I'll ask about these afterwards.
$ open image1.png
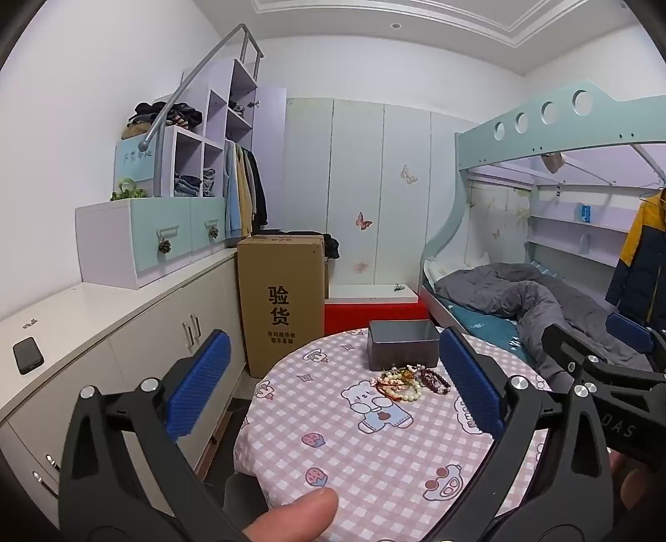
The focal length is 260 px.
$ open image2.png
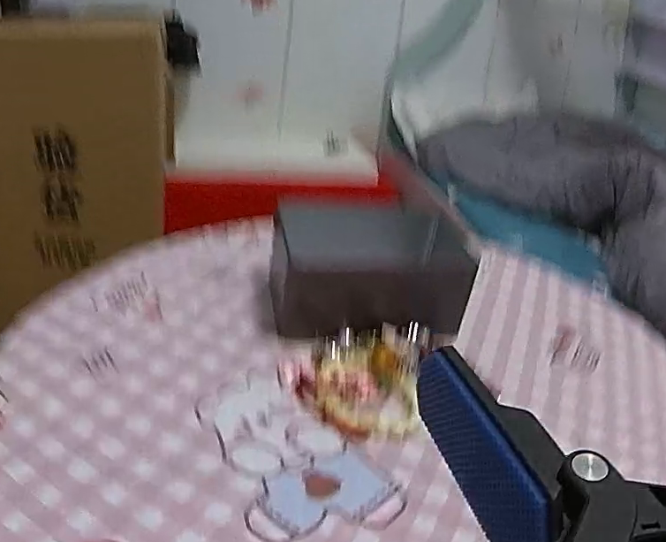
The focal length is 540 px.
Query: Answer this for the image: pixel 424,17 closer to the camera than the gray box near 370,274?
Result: No
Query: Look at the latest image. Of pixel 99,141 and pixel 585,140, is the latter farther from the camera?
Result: Yes
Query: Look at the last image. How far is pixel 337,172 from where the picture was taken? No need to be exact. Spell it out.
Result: One hundred sixty-three centimetres
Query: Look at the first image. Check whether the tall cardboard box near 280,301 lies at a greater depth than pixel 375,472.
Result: Yes
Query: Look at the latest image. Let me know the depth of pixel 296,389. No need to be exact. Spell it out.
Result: Thirty-five centimetres
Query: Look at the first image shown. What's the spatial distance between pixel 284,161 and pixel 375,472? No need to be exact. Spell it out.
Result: One hundred ninety-three centimetres
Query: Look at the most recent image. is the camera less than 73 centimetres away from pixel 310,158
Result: No
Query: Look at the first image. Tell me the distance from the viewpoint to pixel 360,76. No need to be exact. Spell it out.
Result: One hundred seventy-one centimetres
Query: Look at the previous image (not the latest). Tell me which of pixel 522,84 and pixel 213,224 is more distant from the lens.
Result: Pixel 522,84
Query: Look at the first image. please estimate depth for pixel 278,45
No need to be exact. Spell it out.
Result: One hundred sixty-two centimetres
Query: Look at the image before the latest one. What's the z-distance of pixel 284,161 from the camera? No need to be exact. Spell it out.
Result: One hundred eighty-three centimetres
